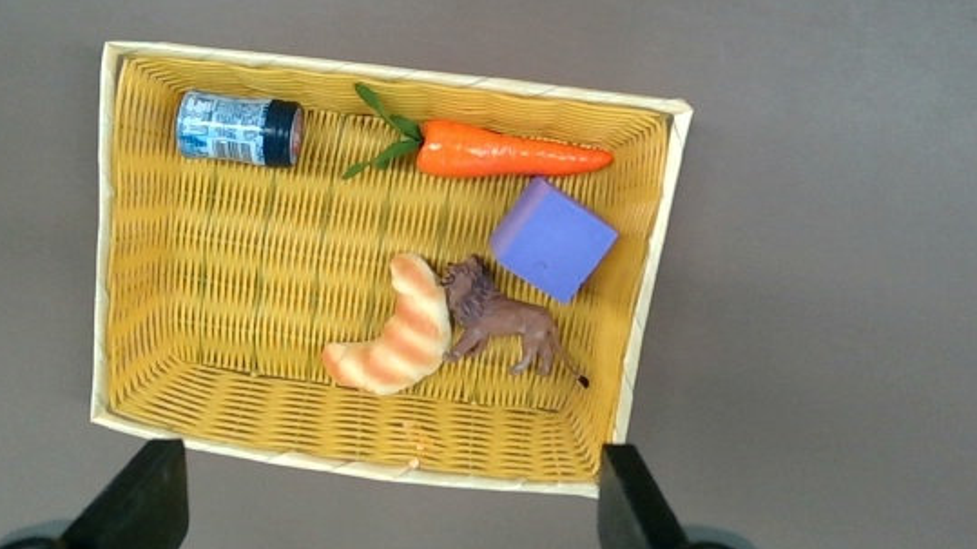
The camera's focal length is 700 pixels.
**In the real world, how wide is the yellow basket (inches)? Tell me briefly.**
About 15.0 inches, judging by the image.

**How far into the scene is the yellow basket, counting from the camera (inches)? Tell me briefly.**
Somewhere near 21.5 inches.

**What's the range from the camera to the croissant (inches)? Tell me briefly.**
Close to 20.6 inches.

